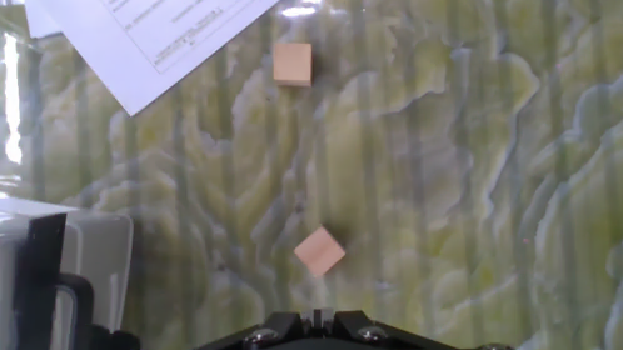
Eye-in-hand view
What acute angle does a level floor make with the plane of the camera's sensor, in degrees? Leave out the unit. 2
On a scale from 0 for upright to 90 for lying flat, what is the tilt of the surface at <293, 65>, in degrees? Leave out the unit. 86
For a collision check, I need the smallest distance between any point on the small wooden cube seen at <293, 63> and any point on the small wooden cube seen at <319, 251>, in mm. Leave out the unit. 115
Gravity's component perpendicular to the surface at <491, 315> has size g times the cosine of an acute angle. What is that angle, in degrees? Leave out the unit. 0
